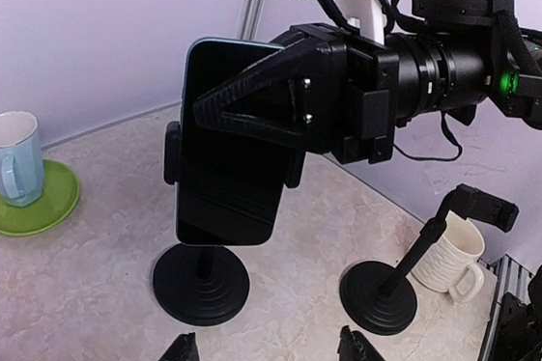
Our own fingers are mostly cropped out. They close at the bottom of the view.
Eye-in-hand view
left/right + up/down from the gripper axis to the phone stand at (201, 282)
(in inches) Left by 2.8 inches / down by 7.0 inches
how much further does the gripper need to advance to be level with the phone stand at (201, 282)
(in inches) Around 8.5 inches
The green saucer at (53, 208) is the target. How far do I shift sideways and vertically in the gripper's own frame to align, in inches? Left by 11.2 inches / down by 4.8 inches
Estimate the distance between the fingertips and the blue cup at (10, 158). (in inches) Around 14.6 inches
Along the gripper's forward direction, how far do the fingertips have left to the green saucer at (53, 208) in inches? Around 11.0 inches
